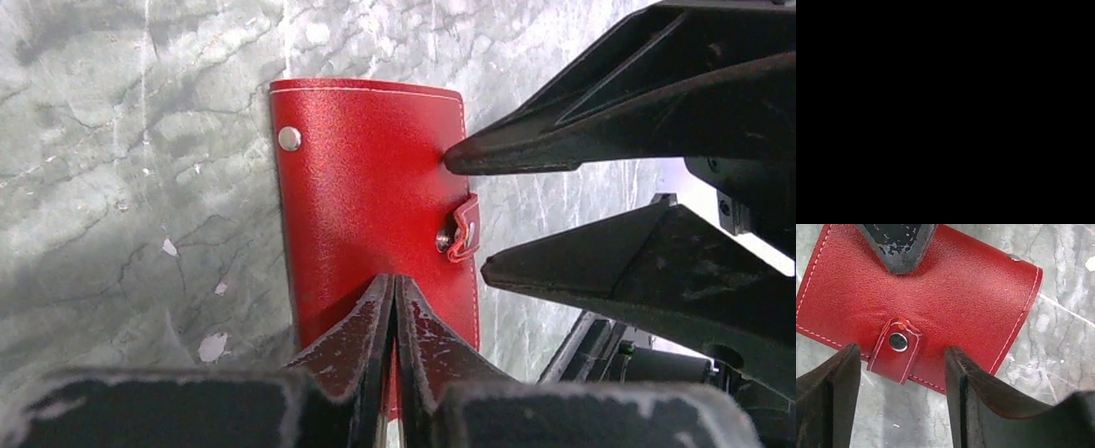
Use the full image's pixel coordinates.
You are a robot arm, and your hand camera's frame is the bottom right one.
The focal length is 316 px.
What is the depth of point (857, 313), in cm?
15.5
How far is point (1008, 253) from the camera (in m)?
0.164
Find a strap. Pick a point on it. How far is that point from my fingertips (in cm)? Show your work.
Where the fingertips would meet: pixel (907, 347), depth ≈ 14.9 cm
Strap: pixel (898, 342), depth ≈ 15.3 cm
Ahead = object depth - fingertip depth = 15.3 - 14.9 = 0.4 cm
Right of the fingertips ≈ -0.5 cm
Down from the fingertips ≈ -0.2 cm
Straight-line distance = sqrt(ahead^2 + right^2 + down^2) = sqrt(0.4^2 + (-0.5)^2 + (-0.2)^2) = 0.7 cm
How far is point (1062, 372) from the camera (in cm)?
17.7
